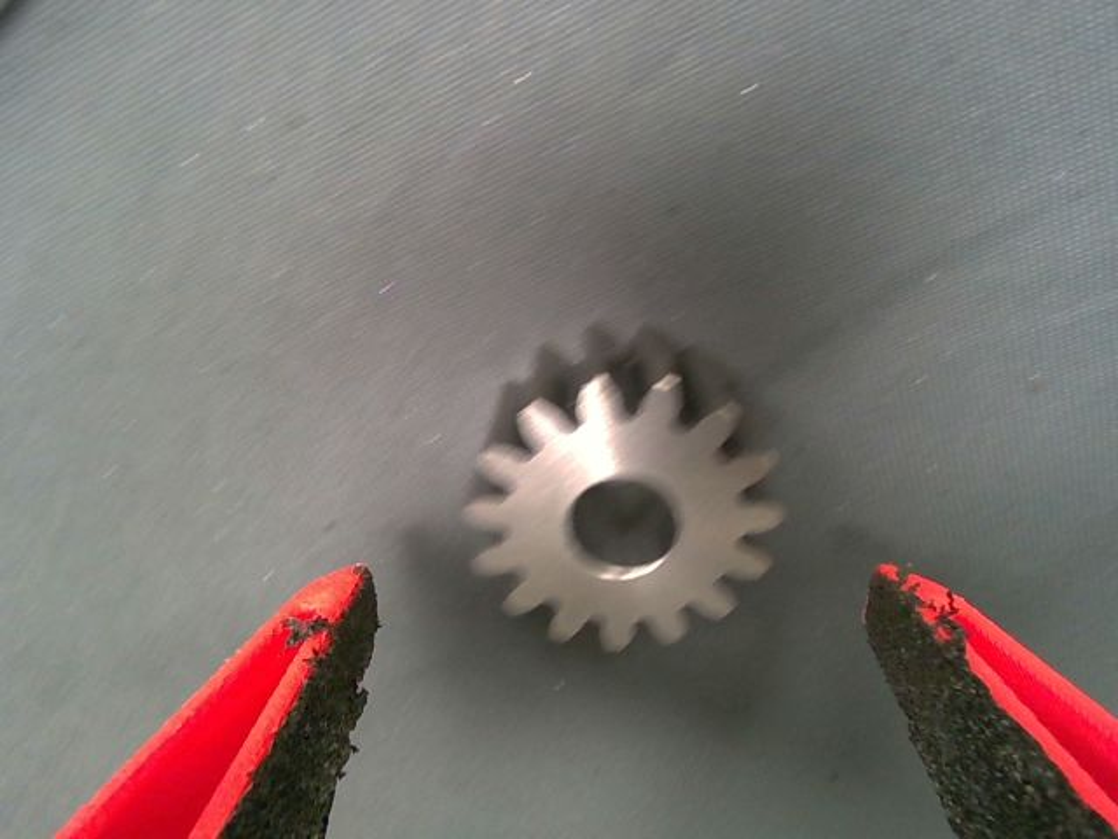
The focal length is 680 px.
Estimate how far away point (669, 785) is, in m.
0.144
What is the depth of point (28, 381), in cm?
10.8
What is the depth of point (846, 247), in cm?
9.6
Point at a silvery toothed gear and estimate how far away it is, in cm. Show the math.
Pixel: (647, 446)
Edge pixels: (481, 528), (742, 495)
Span in the image = sqrt((742 - 481)^2 + (528 - 495)^2) = 263 px
Real span ≈ 3.5 cm
Distance = focal length * real span / span in the image = 680 * 3.5 / 263 = 9.0 cm
